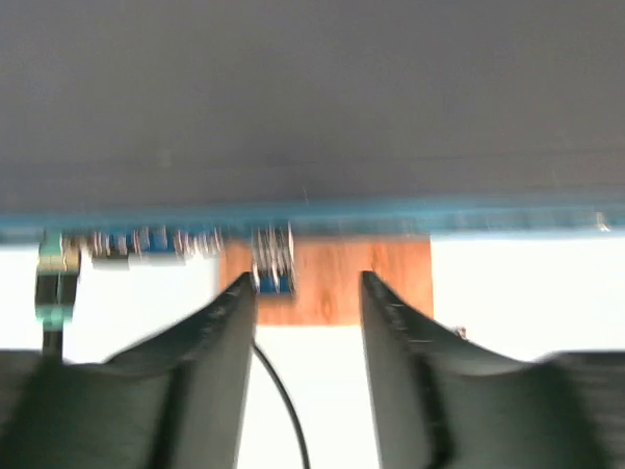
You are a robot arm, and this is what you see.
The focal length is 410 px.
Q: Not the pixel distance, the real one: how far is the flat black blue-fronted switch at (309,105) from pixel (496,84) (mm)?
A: I get 59 mm.
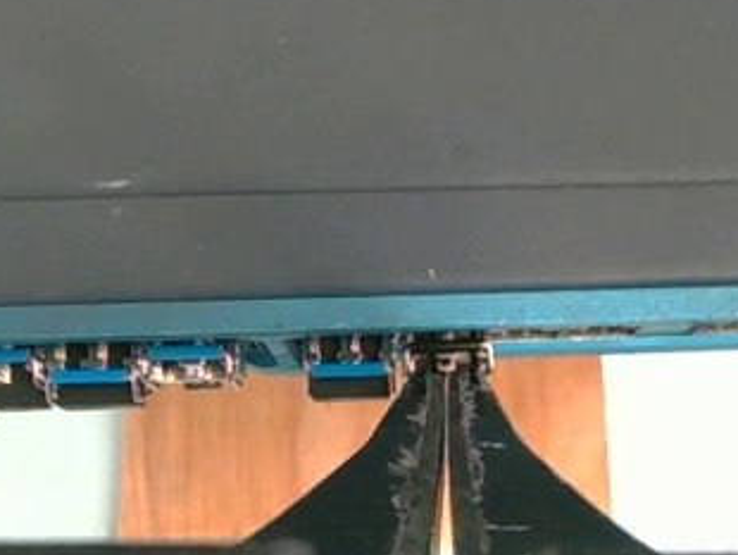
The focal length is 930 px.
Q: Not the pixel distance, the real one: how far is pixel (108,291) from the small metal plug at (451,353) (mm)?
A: I get 52 mm.
